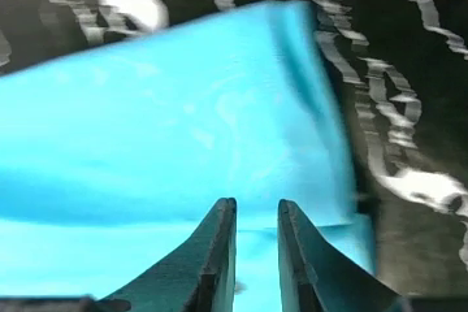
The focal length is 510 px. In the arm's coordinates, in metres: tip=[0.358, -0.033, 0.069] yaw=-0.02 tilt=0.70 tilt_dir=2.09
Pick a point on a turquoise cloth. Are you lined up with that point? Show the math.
Turquoise cloth: pixel (50, 178)
Spot straight below the gripper: (315, 155)
Gap right in the image ~ -0.143 m
Gap up in the image ~ -0.030 m
Image right, in the arm's axes = (cos(yaw), sin(yaw)) = (cos(-0.02), sin(-0.02)) = (1.000, -0.020)
Image up, in the arm's axes = (-sin(yaw), cos(yaw)) = (0.020, 1.000)
Move = gap right * image right + gap up * image up = -0.143 * (1.000, -0.020) + (-0.030) * (0.020, 1.000) = (-0.144, -0.027) m
New position = tip + move = (0.358, -0.033) + (-0.144, -0.027) = (0.214, -0.060) m
Length of the move = sqrt((-0.144)**2 + (-0.027)**2) = 0.147 m
Lined up (within 0.02 m)? 0.147 >= 0.02, so no
